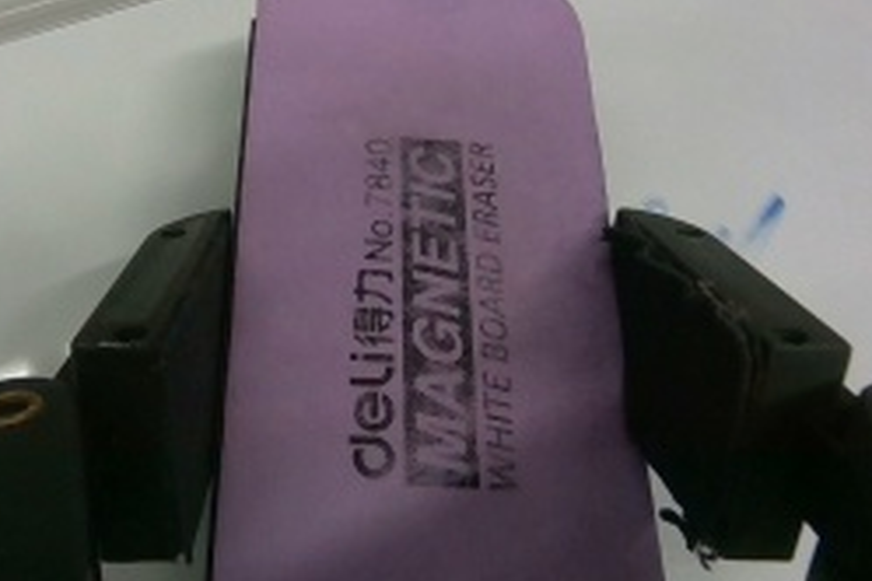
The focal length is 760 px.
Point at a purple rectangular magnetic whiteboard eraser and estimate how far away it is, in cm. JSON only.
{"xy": [436, 516], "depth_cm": 7.7}
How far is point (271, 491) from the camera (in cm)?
7.6
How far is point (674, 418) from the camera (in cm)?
7.7
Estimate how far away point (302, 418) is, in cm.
8.0
